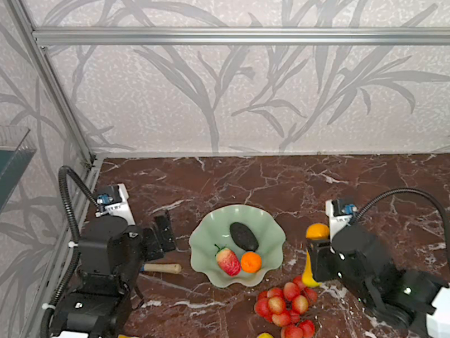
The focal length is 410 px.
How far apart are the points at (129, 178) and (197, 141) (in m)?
0.23
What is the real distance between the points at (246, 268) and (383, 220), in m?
0.39
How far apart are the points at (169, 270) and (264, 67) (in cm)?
55.8
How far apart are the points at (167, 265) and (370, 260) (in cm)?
55.4
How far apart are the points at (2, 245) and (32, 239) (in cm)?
11.2
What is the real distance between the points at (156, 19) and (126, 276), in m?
0.63
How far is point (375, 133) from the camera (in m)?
1.23
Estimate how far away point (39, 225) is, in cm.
103.6
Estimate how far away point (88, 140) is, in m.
1.22
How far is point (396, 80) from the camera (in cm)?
109.0
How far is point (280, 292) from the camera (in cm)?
89.9
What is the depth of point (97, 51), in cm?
100.7
